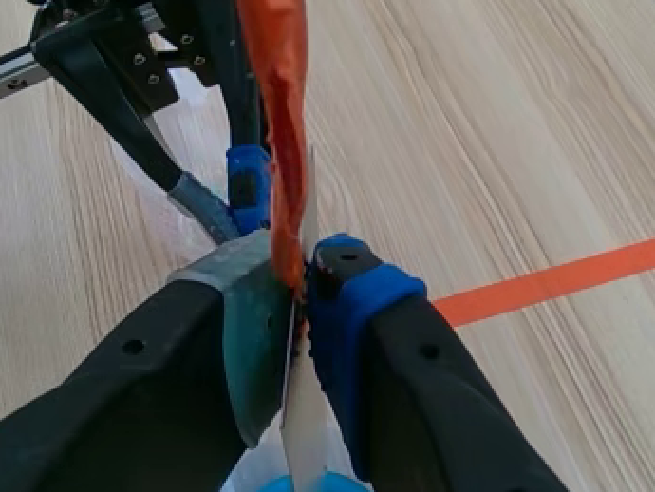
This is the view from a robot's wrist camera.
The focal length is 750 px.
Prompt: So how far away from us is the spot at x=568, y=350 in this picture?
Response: Depth: 43.4cm.

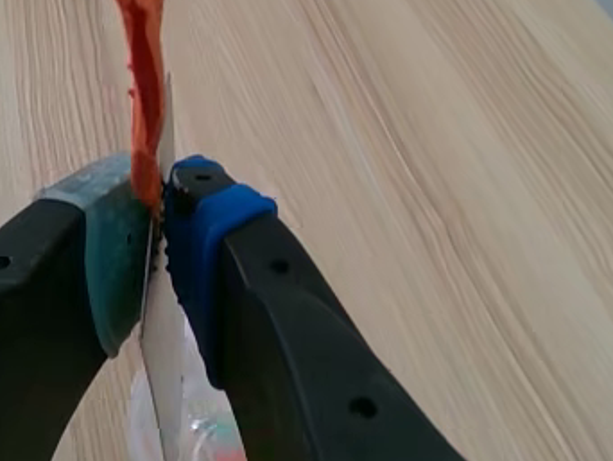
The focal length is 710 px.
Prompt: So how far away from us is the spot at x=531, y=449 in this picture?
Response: Depth: 40.8cm.

